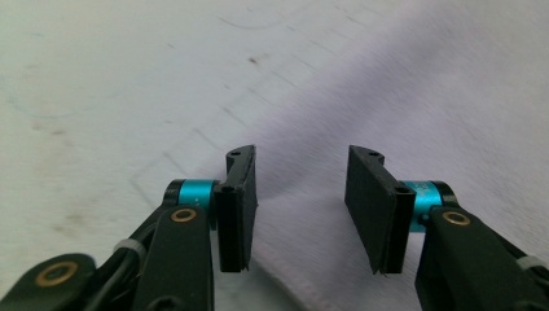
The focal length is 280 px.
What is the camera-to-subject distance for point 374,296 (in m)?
0.104

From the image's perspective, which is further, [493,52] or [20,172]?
[493,52]

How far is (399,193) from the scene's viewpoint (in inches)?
2.77

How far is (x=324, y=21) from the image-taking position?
7.74 inches

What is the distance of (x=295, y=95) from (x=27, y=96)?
0.509 ft

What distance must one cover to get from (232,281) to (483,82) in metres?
0.177

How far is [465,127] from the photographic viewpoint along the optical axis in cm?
14.7

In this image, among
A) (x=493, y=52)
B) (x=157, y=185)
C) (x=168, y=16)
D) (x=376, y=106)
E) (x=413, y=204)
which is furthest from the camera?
(x=168, y=16)

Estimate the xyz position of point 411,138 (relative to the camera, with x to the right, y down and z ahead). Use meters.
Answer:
(0.070, -0.009, 0.144)

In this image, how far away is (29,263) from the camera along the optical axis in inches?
4.39

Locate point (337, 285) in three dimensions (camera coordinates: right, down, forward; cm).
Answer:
(2.4, 4.9, 10.6)

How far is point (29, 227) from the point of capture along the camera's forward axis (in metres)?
0.120

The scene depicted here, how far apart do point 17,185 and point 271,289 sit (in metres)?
0.127

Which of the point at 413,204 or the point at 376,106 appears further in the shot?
the point at 376,106

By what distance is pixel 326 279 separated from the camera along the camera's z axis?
108 mm

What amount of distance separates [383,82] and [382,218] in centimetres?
11.4

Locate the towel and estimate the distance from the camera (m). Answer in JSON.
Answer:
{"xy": [421, 97], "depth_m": 0.158}

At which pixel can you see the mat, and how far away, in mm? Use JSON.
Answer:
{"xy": [97, 97], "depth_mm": 160}

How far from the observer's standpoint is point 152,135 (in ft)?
0.476
